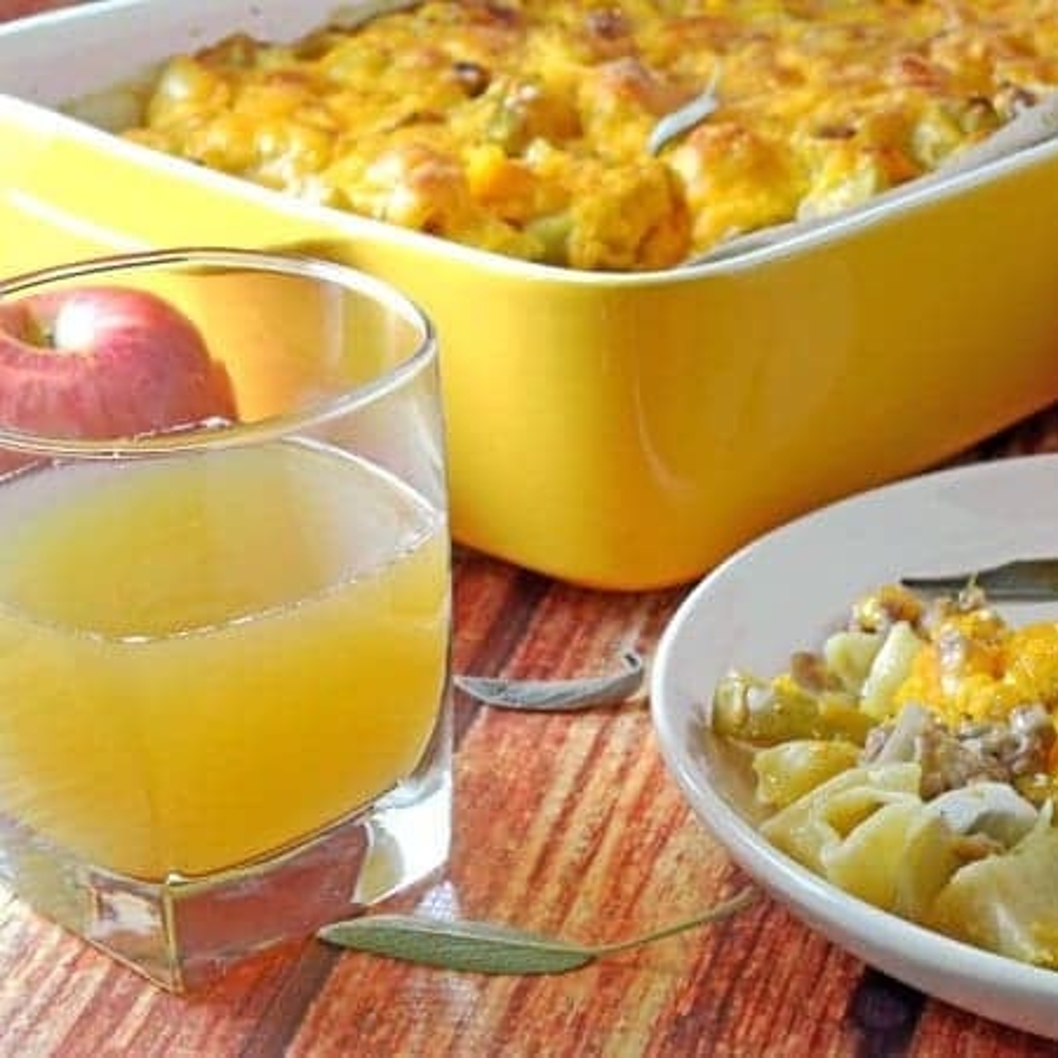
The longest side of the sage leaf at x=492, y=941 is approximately 89 mm.
